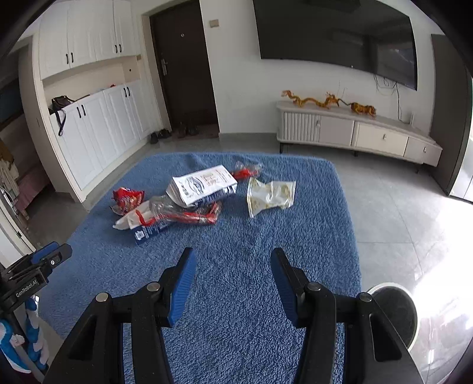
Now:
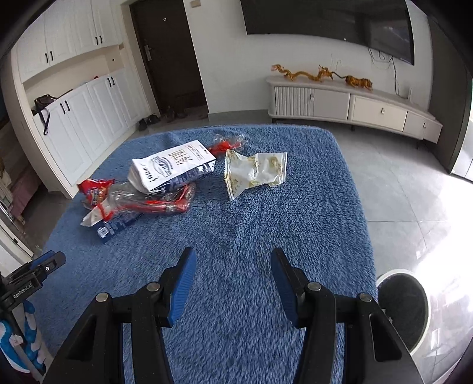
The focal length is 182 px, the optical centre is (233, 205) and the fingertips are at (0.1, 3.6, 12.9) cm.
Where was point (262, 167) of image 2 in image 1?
[275, 192]
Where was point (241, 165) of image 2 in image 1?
[260, 190]
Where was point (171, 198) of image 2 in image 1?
[202, 212]
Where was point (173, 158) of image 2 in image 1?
[204, 180]
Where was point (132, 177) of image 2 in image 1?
[171, 192]
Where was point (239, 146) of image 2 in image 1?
[256, 173]
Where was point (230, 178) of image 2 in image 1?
[251, 200]
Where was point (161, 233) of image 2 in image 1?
[192, 240]
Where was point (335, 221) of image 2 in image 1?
[330, 236]
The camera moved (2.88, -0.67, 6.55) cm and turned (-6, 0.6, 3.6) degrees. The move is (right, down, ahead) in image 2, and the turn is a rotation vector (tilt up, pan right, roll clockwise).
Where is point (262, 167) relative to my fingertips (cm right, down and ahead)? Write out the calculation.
Match in image 1: (275, 192)
Lens distortion: too large to triangulate
Depth by eye ≈ 23.7 cm
Right of the camera ≈ 3.7 cm
Down from the camera ≈ -5.1 cm
From the fingertips = (right, down, depth) − fingertips = (3.7, -5.1, 23.7) − (0.1, 3.6, 12.9) = (3.6, -8.7, 10.8) cm
Between the fingers? no
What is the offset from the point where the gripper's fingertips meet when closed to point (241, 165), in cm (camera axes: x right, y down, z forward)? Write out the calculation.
Match in image 1: (260, 190)
Lens distortion: small
Corrected for the turn = (260, 190) rotated by (6, -0.6, -3.6) degrees = (257, 169)
Disparity in x = 257 − 241 = 16 px
Pixels from centre = 257 − 233 = 24 px
Depth = (focal length × move right − pixels from centre × move ahead) ÷ disparity = (182 × 2.88 − 24 × 6.55) ÷ 16 = (524.16 − 157.2) ÷ 16 = 366.96 ÷ 16 = 22.9 cm
Right of the camera = (x − centre x) × depth ÷ focal length = (241 − 233) × 22.9 ÷ 182 = 1.0 cm
Down from the camera = (y − centre y) × depth ÷ focal length = (165 − 205) × 22.9 ÷ 182 = -5.0 cm
From the fingertips = (right, down, depth) − fingertips = (1.0, -5.0, 22.9) − (0.1, 3.6, 12.9) = (0.9, -8.6, 10.0) cm
Between the fingers? no
